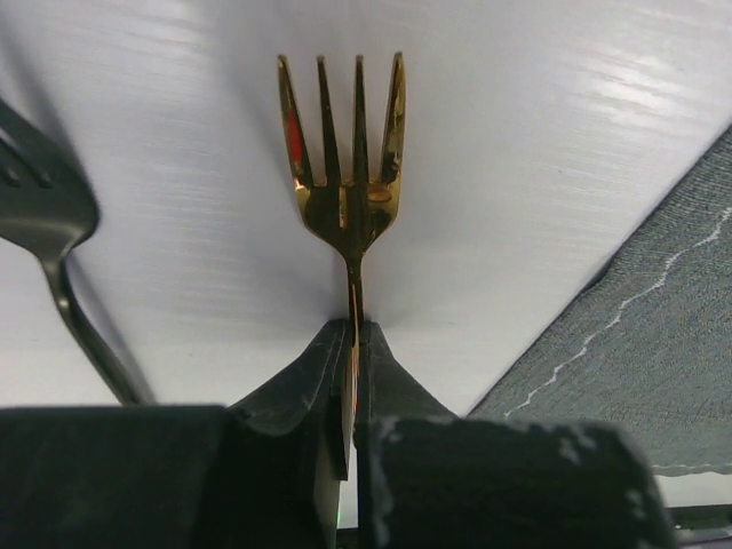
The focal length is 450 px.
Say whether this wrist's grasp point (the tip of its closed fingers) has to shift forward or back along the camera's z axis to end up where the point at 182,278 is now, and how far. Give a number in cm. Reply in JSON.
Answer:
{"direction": "back", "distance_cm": 2.7}

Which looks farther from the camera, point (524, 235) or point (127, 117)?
point (524, 235)

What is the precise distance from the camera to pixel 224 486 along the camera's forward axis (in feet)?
0.116

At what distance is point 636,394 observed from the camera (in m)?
0.215

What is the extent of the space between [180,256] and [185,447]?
9.3 cm

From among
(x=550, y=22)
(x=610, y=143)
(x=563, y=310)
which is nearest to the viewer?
(x=550, y=22)

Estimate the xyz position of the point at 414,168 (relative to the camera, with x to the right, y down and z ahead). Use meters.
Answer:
(0.010, -0.025, 0.101)

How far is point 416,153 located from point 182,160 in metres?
0.050

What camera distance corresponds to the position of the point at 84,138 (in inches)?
3.46

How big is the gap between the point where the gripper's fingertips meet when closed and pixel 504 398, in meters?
0.090

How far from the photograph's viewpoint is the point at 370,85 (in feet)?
0.277

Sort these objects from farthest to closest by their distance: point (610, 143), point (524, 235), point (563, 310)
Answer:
point (563, 310), point (524, 235), point (610, 143)

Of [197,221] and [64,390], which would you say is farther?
[64,390]

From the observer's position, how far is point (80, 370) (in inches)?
6.07

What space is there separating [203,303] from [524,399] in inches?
5.84

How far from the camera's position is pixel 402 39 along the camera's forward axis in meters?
0.079

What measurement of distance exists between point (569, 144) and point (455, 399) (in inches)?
5.25

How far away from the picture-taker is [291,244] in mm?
116

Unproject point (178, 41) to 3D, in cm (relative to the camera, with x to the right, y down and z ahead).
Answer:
(-3.3, -4.0, 7.6)

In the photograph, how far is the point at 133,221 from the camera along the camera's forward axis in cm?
10.5

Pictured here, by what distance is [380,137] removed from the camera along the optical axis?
94 millimetres

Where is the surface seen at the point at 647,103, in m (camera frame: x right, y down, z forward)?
(0.058, -0.037, 0.093)

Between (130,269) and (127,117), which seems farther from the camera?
(130,269)

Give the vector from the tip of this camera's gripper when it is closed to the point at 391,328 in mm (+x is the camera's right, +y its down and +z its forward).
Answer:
(12, 1, 2)

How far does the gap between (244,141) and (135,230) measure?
0.038 metres

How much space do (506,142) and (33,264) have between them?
0.120 meters

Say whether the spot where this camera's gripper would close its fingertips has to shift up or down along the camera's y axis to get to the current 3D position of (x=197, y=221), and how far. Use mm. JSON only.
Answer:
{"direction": "up", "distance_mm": 30}
